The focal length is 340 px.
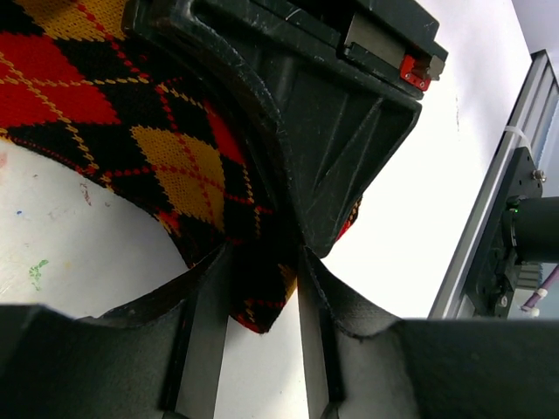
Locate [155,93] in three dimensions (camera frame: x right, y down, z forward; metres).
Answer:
(-0.046, -0.044, 0.127)

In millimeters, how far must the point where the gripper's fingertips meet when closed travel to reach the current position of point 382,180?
124

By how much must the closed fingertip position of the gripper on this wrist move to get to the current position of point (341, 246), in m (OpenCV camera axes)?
(0.045, 0.004, 0.060)

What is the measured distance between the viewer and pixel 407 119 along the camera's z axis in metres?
0.137

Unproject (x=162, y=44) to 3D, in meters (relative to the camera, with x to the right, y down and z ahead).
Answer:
(-0.037, -0.054, 0.109)

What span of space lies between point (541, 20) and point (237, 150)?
0.520 m

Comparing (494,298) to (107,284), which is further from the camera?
(494,298)

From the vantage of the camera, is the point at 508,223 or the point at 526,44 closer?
the point at 508,223

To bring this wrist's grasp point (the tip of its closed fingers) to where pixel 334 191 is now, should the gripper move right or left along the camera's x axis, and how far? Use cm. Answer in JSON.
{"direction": "right", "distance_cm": 2.9}

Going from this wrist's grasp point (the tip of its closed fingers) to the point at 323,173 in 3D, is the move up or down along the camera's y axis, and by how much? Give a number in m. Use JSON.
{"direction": "up", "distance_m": 0.033}

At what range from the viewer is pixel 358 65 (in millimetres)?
109

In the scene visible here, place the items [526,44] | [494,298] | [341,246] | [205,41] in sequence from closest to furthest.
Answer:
1. [205,41]
2. [341,246]
3. [494,298]
4. [526,44]

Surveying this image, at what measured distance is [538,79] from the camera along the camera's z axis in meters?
0.444

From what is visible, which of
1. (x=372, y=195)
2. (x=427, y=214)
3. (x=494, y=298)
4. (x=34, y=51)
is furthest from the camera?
(x=494, y=298)

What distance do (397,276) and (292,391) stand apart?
0.362 ft

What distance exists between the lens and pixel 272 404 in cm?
17.4

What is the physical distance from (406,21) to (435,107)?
203mm

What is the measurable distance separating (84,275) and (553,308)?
52.6 cm

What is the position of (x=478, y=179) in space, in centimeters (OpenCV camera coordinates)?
(19.4, -3.1, 32.8)

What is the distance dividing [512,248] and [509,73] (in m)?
0.213

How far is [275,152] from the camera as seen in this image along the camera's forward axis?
121mm

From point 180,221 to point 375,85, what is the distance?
0.092m

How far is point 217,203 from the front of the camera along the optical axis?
0.476ft

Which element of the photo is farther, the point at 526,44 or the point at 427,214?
the point at 526,44

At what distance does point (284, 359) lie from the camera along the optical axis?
18.0 centimetres

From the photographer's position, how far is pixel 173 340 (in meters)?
0.061

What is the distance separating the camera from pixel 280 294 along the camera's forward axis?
0.150m
